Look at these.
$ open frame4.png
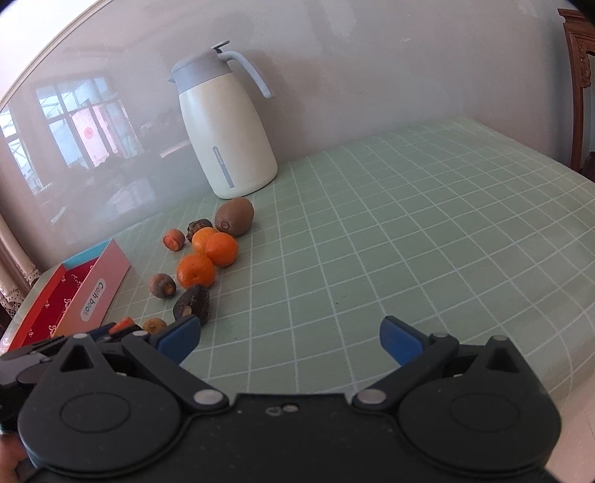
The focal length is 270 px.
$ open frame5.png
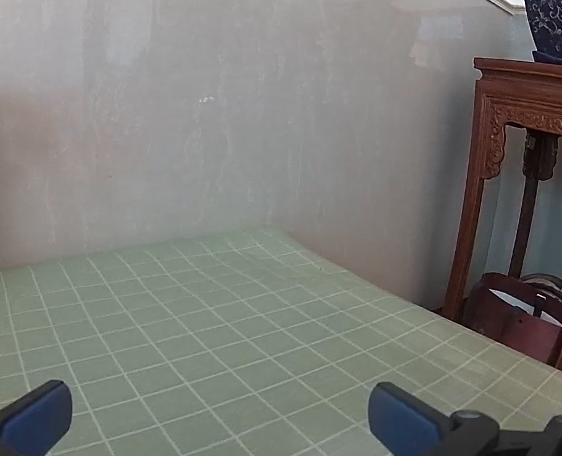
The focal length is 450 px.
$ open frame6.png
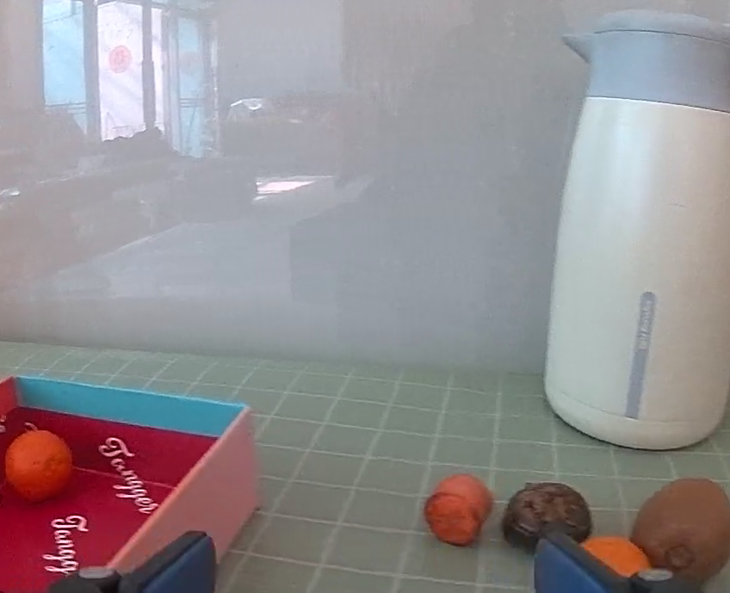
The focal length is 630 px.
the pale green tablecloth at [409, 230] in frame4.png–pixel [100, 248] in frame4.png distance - 44.1 centimetres
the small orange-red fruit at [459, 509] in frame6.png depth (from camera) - 26.5 centimetres
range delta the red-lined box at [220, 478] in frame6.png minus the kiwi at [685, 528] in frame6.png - 4.0 centimetres
